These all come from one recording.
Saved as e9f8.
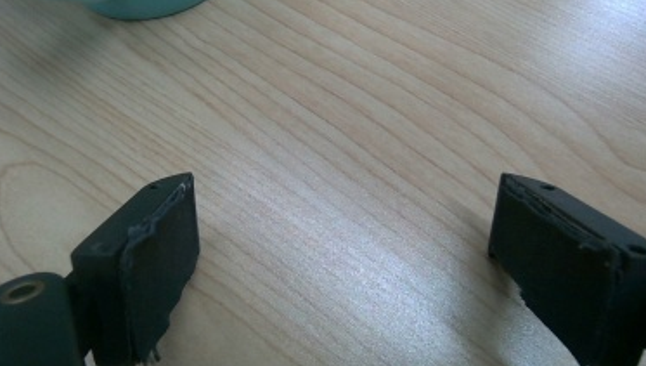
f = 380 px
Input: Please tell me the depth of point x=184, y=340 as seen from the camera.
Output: 9.2 centimeters
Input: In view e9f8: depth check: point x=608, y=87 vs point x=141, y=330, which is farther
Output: Point x=608, y=87
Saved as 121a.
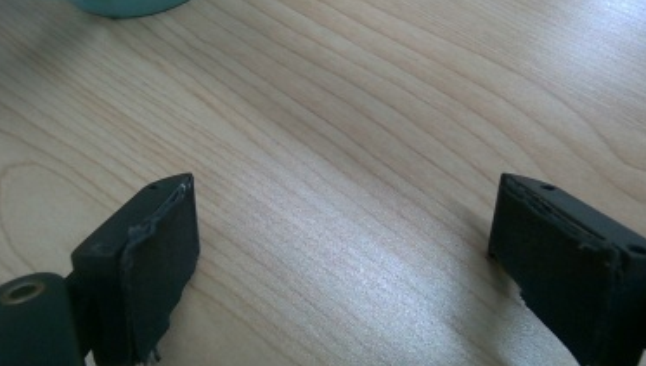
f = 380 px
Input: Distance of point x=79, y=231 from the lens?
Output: 10.4 centimeters
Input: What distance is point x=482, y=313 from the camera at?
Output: 9.7 centimeters
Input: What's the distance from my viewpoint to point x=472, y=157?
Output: 11.8 centimeters
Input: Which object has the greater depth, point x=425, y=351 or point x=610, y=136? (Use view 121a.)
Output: Point x=610, y=136
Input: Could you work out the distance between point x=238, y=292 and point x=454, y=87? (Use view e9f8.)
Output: 9.7 centimeters
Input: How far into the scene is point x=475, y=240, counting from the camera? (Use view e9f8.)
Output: 10.6 centimeters
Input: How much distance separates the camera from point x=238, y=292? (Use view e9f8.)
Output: 9.8 centimeters
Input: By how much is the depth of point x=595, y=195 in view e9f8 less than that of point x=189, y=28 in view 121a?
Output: 2.9 centimeters
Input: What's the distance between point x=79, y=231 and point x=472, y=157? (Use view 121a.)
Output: 11.8 centimeters
